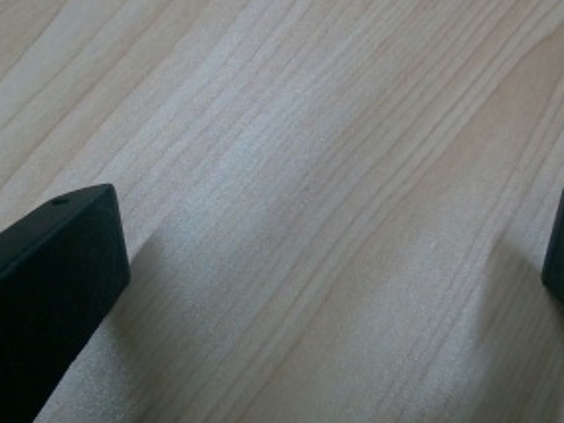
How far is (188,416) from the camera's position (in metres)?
0.09

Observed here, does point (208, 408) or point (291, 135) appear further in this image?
point (291, 135)

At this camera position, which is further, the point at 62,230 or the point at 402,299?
the point at 402,299

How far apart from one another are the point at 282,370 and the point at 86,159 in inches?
2.75

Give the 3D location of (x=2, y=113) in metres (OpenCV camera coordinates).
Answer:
(-0.073, -0.026, 0.116)

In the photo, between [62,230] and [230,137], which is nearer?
[62,230]

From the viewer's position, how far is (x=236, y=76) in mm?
117

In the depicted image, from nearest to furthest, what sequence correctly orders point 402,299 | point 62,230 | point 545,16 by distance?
1. point 62,230
2. point 402,299
3. point 545,16

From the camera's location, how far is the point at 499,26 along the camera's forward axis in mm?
121

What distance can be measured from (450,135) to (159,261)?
7.8 centimetres

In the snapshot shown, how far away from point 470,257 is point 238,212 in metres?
0.05

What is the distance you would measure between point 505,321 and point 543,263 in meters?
0.02

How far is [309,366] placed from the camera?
8.8cm

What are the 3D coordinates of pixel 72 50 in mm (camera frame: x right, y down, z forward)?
(-58, -45, 123)

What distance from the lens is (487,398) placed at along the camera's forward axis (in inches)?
3.31

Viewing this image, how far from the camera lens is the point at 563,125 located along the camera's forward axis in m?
0.11

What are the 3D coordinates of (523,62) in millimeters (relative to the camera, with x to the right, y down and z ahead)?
(68, -42, 115)

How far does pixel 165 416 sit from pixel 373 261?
0.175 feet

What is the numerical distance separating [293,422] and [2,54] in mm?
123

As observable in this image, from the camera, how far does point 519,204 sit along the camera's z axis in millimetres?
99

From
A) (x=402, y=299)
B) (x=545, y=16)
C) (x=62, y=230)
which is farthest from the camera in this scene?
(x=545, y=16)

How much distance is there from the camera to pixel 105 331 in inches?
3.68

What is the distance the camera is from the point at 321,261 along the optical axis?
97mm
